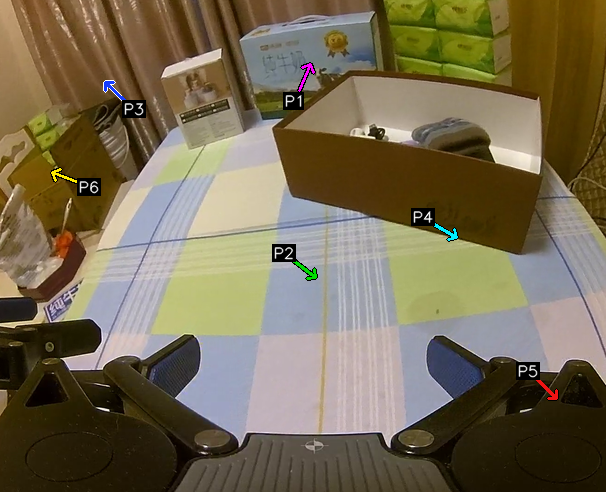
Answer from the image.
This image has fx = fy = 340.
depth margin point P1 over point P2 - 0.23 m
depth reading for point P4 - 0.40 m
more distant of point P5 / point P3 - Point P3
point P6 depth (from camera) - 0.99 m
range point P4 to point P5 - 0.37 m
